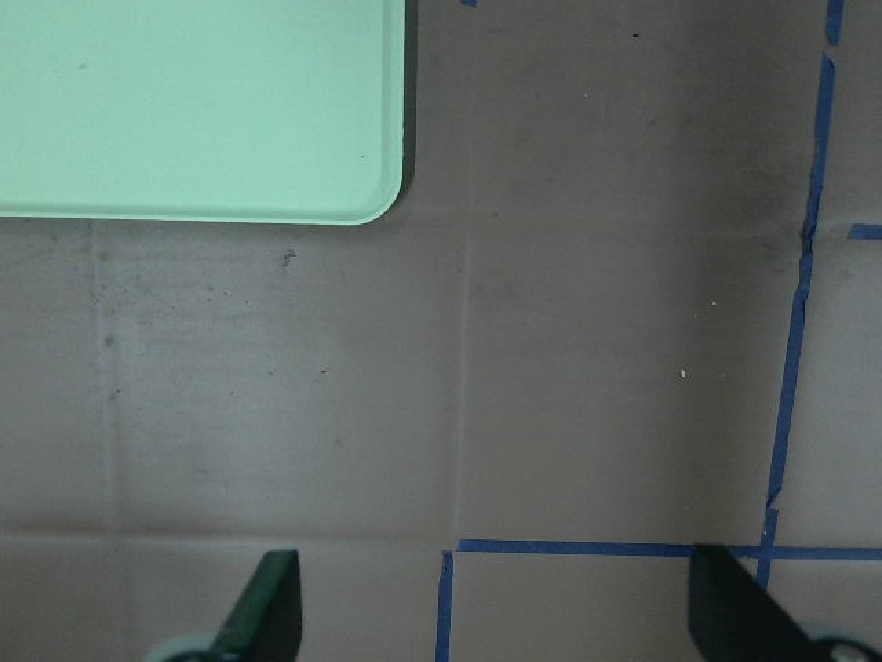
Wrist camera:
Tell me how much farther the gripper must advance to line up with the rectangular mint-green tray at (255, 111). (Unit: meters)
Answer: ~0.270 meters
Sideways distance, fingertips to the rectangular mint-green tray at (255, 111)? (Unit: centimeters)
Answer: Left by 13.6 centimeters
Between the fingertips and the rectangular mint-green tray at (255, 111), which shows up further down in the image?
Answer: The fingertips
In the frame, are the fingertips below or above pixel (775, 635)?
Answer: Above
